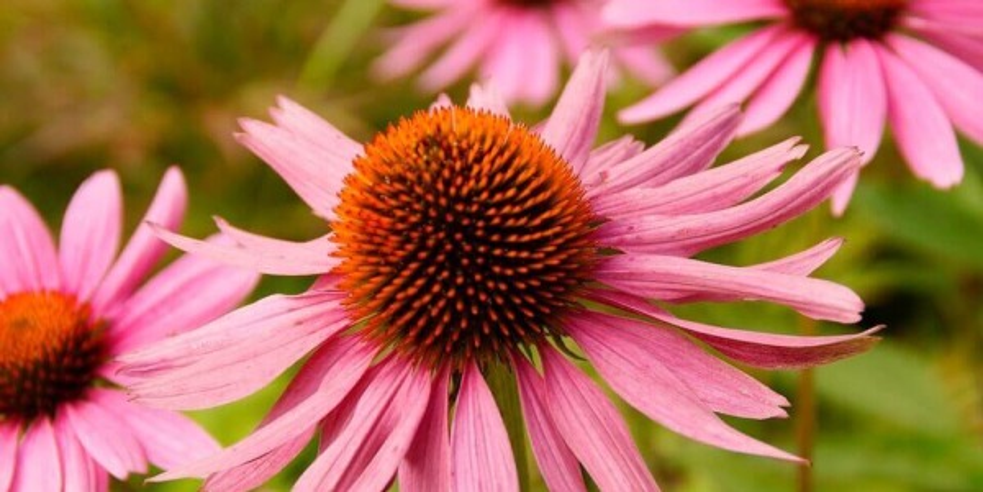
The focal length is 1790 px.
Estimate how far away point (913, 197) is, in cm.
37.0
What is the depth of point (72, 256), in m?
0.28
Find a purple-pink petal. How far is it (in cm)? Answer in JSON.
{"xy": [90, 233], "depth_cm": 28.0}
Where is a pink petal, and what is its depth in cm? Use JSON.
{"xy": [752, 340], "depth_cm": 21.5}
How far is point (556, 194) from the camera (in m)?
0.24
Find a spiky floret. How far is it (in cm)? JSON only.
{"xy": [461, 238], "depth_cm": 23.3}
